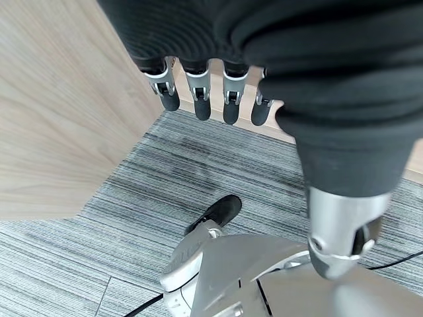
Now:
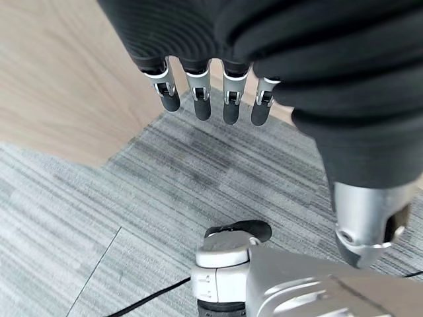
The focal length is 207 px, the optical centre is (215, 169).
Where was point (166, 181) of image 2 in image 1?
[152, 217]
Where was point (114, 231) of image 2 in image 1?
[103, 283]
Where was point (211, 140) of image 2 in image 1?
[191, 165]
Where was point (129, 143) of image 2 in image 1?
[105, 183]
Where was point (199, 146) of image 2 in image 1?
[180, 172]
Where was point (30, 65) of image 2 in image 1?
out of view
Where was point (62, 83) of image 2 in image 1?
[18, 145]
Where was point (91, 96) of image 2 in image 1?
[54, 149]
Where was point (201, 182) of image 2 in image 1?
[189, 210]
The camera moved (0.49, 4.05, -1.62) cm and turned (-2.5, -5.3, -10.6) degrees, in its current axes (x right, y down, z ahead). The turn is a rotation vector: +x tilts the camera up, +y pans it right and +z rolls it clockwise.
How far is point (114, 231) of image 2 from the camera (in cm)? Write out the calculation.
Same point in image 1: (103, 283)
Lens distortion: small
Corrected for the turn = (103, 283) rotated by (2.5, 5.3, 10.6) degrees = (112, 247)
Parallax in y = 247 − 231 = 16 px
Pixels from centre = 247 − 169 = 78 px
Depth = (focal length × move down − pixels from centre × move ahead) ÷ parallax = (207 × 4.05 − 78 × (-1.62)) ÷ 16 = (838.35 − (-126.36)) ÷ 16 = 964.71 ÷ 16 = 60.3 cm
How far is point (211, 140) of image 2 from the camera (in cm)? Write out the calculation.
Same point in image 1: (191, 165)
Lens distortion: small
Corrected for the turn = (191, 165) rotated by (2.5, 5.3, 10.6) degrees = (212, 153)
Parallax in y = 153 − 140 = 13 px
Pixels from centre = 153 − 169 = -16 px
Depth = (focal length × move down − pixels from centre × move ahead) ÷ parallax = (207 × 4.05 − (-16) × (-1.62)) ÷ 13 = (838.35 − 25.92) ÷ 13 = 812.43 ÷ 13 = 62.5 cm
